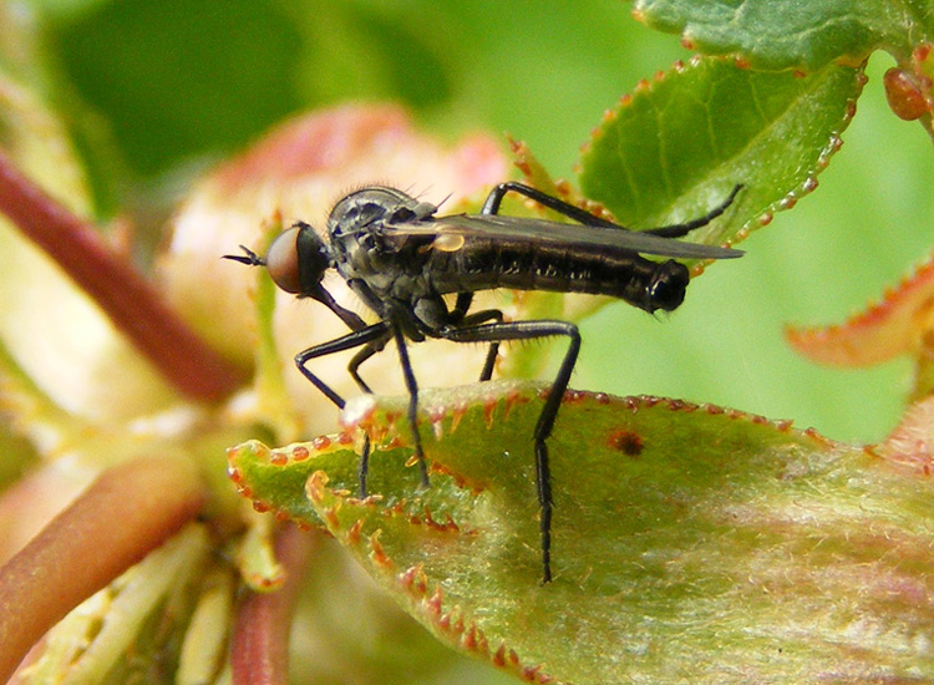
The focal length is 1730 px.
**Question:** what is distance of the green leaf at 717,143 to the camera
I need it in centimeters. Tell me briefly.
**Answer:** Estimated at 3.1 centimeters.

